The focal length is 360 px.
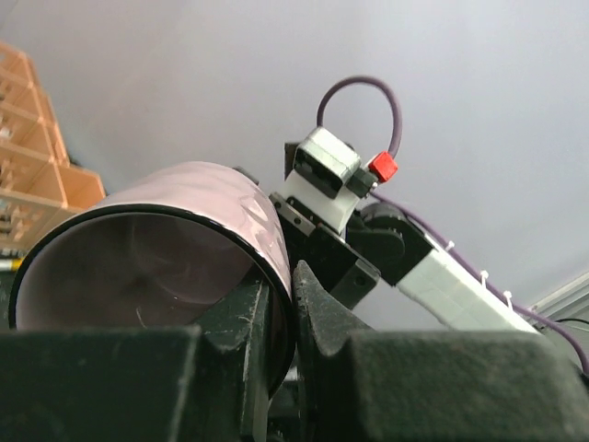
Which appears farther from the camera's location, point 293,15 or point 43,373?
point 293,15

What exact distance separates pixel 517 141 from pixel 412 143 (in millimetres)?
166

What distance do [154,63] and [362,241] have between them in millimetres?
529

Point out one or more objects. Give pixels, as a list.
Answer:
- mug (175, 221)

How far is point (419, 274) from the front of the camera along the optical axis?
345 mm

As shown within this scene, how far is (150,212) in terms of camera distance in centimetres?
10.4

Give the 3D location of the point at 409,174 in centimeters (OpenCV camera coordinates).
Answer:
(20.8, -8.3, 61.2)

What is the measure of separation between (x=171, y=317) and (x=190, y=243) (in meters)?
0.035

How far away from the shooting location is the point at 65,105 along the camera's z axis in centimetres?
68.3

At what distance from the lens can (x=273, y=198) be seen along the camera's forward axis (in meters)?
0.284

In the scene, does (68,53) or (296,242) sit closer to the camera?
(296,242)

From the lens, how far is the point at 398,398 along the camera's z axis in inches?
1.19

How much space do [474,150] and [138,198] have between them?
1.971 feet

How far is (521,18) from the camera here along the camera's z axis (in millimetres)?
532

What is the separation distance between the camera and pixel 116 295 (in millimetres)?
151

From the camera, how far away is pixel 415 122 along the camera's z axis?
0.590 metres

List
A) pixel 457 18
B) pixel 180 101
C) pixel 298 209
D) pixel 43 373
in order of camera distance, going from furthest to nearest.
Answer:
pixel 180 101, pixel 457 18, pixel 298 209, pixel 43 373

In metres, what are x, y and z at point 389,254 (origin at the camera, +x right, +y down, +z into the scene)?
(0.094, 0.029, 0.333)
